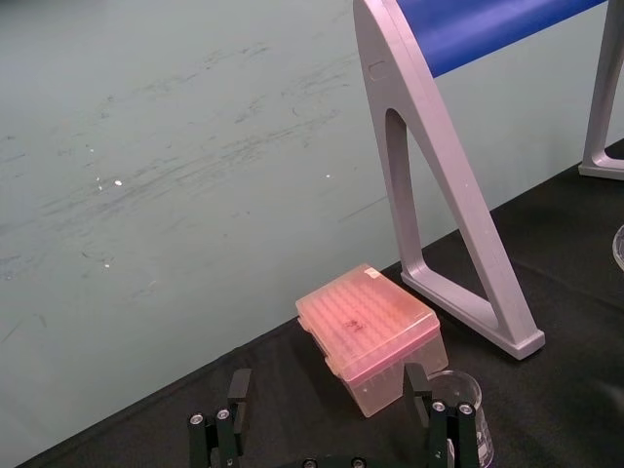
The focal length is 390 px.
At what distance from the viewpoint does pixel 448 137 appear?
10.35 inches

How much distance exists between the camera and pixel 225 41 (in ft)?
1.97

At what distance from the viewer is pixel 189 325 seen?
72.4 cm

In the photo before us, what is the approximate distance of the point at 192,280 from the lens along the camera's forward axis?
69.9cm

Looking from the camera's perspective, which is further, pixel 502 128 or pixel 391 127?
pixel 502 128

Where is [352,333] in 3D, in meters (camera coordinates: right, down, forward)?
(0.028, 0.077, 0.297)

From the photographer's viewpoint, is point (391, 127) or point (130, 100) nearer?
point (391, 127)

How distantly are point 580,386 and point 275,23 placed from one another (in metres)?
0.62

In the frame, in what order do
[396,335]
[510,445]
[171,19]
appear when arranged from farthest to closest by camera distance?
[171,19] > [396,335] > [510,445]

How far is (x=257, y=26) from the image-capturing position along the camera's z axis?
608mm

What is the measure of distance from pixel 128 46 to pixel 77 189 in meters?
0.23

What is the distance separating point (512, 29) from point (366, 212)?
49.6 cm

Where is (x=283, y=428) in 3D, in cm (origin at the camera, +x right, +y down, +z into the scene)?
(-2.6, 16.0, 31.7)

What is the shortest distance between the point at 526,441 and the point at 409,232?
19.5 cm

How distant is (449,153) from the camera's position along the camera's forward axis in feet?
0.86

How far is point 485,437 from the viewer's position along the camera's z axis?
0.21m

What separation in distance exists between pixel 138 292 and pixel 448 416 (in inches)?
25.29

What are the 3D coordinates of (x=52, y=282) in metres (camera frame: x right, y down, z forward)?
(-0.434, 0.079, 0.632)

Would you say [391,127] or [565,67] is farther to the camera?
[565,67]

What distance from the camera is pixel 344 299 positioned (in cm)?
34.6

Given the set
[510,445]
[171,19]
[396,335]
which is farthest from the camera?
[171,19]

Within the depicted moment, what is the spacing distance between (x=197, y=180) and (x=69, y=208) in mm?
200

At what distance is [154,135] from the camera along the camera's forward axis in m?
0.61
